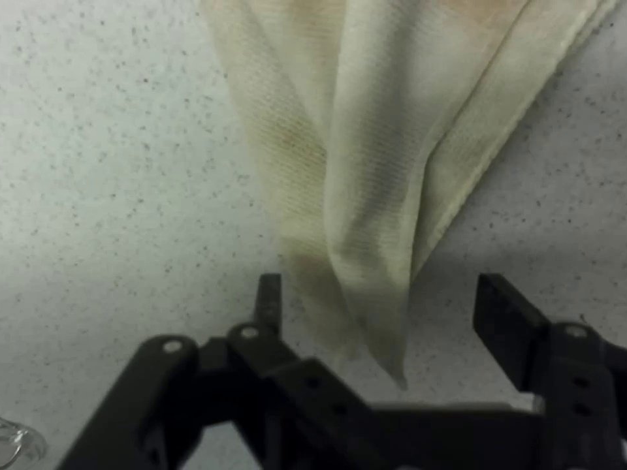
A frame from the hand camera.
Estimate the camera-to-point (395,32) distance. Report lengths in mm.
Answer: 156 mm
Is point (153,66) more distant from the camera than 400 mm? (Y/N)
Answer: N
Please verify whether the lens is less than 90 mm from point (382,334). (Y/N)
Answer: N
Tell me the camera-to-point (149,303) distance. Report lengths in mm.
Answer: 233 mm
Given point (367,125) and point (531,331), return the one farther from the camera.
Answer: point (367,125)
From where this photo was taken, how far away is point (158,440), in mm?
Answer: 89 mm
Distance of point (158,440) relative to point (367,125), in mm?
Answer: 115 mm
